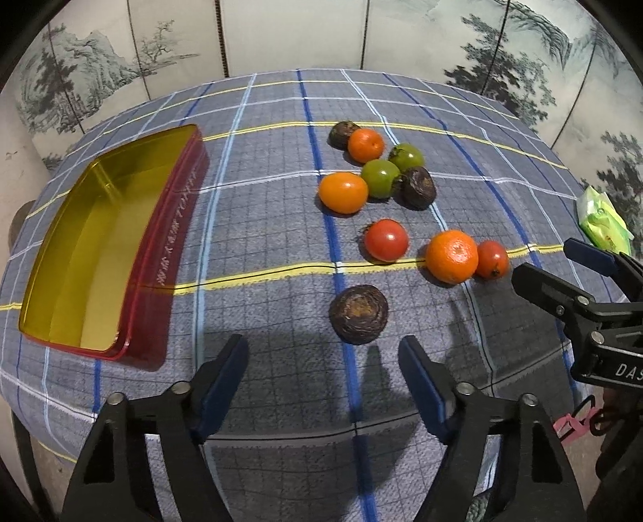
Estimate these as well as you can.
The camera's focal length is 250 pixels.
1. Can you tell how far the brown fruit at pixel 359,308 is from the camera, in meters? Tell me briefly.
The distance between the lens and the brown fruit at pixel 359,308 is 0.141 m.
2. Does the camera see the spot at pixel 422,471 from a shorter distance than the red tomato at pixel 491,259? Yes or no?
yes
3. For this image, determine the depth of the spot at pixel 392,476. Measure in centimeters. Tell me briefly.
Seen from the camera, the spot at pixel 392,476 lies at a depth of 10.6 cm.
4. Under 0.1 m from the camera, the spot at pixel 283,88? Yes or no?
no
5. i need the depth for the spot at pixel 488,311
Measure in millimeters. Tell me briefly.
The spot at pixel 488,311 is at a depth of 161 mm.
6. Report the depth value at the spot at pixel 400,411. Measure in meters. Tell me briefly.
The spot at pixel 400,411 has a depth from the camera of 0.127 m.
